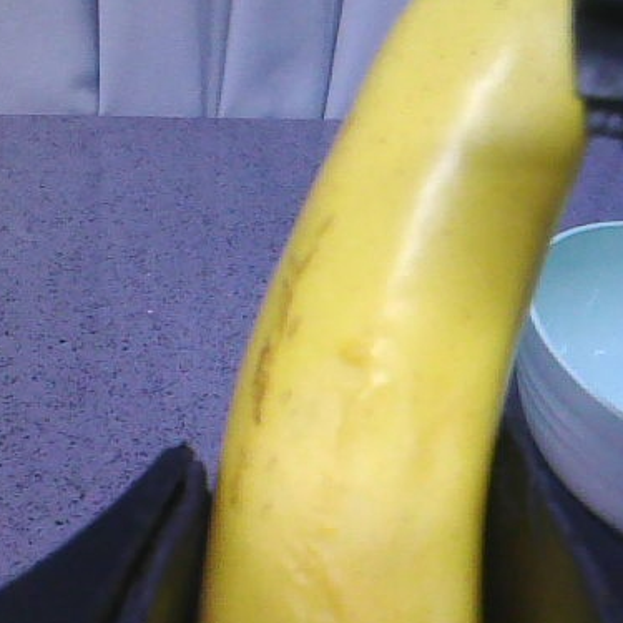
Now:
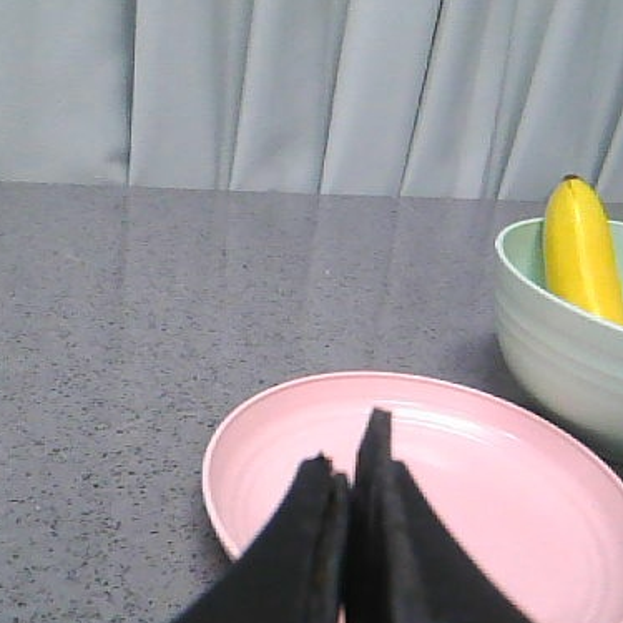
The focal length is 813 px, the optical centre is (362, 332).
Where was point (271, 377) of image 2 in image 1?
hidden
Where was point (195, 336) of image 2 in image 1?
[161, 358]
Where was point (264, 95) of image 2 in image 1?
[259, 5]
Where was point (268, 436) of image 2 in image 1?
hidden
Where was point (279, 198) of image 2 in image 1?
[276, 129]
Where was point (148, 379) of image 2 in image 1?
[100, 433]
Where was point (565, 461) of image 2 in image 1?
hidden
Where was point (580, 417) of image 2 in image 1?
[612, 519]
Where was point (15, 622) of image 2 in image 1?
out of view
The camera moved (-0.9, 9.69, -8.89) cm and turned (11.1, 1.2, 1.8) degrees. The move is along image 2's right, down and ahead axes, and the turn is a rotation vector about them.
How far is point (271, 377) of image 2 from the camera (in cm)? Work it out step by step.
Match in image 1: hidden, so can't triangulate
Depth ≈ 47.4 cm
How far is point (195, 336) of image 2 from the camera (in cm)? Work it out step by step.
Match in image 1: (161, 358)
Lens distortion: small
Corrected for the turn = (161, 358) rotated by (-11.1, -1.2, -1.8) degrees = (141, 526)
Disparity in y = 526 - 336 = 190 px
Pixels from centre = 526 - 332 = 194 px
Depth = (focal length * move down - pixels from centre * move ahead) / disparity = (813 * 9.69 - 194 * (-8.89)) / 190 = (7877.97 - (-1724.66)) / 190 = 9602.63 / 190 = 50.5 cm
